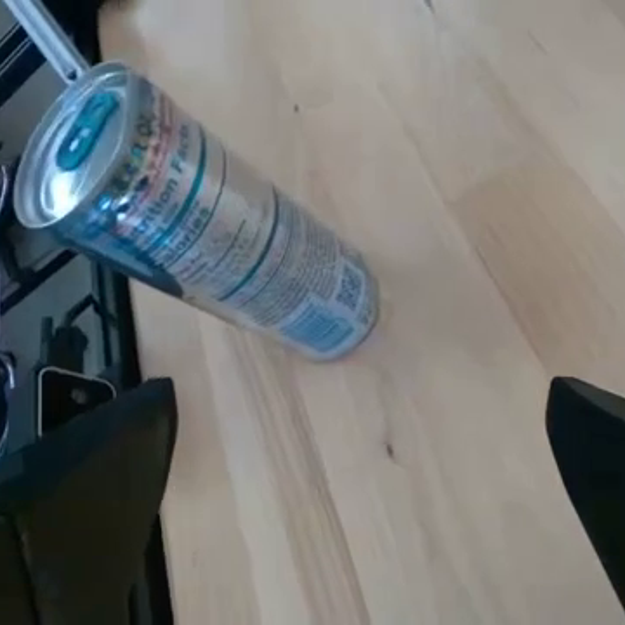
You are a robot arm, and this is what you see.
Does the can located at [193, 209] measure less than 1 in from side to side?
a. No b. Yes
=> a.
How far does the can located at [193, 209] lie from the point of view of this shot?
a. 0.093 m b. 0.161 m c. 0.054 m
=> b.
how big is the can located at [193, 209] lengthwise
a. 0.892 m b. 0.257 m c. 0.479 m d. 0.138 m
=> d.
